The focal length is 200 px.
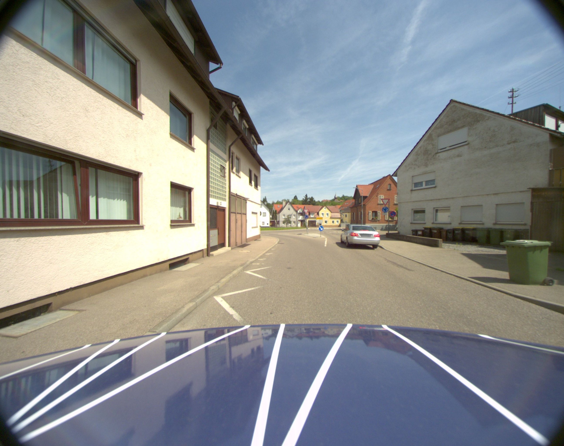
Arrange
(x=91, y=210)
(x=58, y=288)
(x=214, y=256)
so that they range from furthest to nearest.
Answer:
(x=214, y=256), (x=91, y=210), (x=58, y=288)

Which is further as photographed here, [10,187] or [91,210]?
[91,210]

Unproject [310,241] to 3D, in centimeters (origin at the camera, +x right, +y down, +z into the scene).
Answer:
(269, 163, 1975)

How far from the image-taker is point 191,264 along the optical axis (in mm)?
7269

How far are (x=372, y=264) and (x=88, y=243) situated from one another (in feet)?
29.5

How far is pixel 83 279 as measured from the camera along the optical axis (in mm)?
3666

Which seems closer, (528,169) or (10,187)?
(10,187)

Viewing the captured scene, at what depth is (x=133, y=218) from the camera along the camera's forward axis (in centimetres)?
483

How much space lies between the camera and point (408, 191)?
18.5m

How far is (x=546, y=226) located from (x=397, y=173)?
1088 centimetres

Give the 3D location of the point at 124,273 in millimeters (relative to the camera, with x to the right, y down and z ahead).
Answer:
(-3610, 1105, 4511)

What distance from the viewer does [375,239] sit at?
10.7 meters

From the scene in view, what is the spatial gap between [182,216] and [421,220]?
19.2 metres

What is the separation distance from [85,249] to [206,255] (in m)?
4.63

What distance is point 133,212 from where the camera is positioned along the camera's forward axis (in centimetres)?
483

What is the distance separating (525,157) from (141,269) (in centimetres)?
1979

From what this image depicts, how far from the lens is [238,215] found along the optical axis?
12383mm

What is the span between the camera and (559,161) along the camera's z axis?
10.7 meters

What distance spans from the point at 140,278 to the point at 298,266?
208 inches

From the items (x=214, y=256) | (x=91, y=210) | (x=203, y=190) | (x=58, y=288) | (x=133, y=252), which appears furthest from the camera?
(x=214, y=256)

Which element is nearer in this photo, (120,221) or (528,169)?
(120,221)

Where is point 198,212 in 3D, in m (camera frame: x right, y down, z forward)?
(-3.27, -0.51, 7.67)

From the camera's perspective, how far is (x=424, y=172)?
17.2 meters
